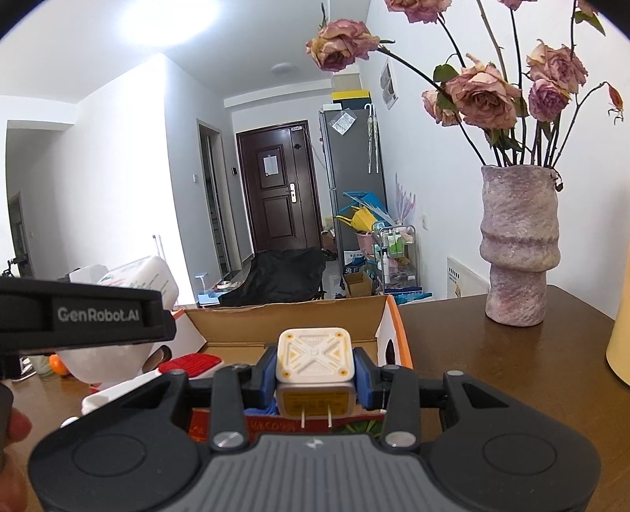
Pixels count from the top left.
Operator: Quick one: depth of the spot at pixel [396, 45] (centimetres)? Digits only.
Robot: 136
Operator: Say how far the white charger at [312, 354] is from the spot at pixel [134, 109]. (in centimetres) Digits only. Don't guess: give "skip" if it isn't shown.
Robot: 327
Operator: Say the depth of the spot at pixel [140, 226]. (in centimetres) Digits only.
Robot: 252
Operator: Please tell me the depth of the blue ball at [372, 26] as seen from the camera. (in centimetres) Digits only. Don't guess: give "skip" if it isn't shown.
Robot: skip
